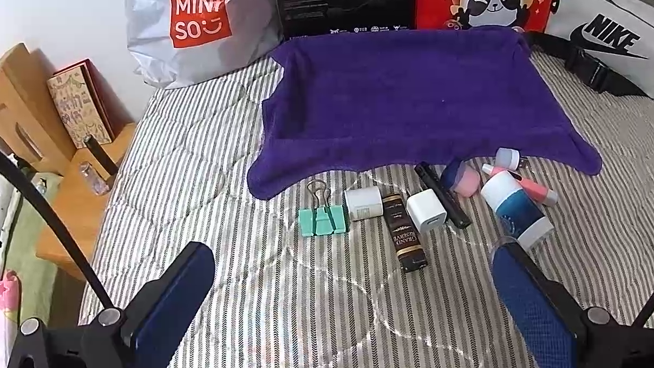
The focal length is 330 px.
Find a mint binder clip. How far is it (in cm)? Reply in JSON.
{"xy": [323, 219], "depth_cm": 29.9}
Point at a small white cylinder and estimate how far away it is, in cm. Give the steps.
Pixel: (364, 203)
Endpoints: (346, 206), (382, 200)
Size in pixels = sqrt((382 - 346)^2 + (206 - 200)^2) = 36 px
True size ≈ 3.2 cm
Depth = focal length * true size / size in pixels = 330 * 3.2 / 36 = 29.3 cm
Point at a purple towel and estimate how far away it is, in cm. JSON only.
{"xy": [403, 99], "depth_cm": 40.8}
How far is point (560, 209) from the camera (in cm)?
29.6
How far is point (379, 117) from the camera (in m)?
0.39
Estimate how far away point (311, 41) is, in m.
0.46
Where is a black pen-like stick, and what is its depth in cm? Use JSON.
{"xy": [440, 194], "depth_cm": 30.1}
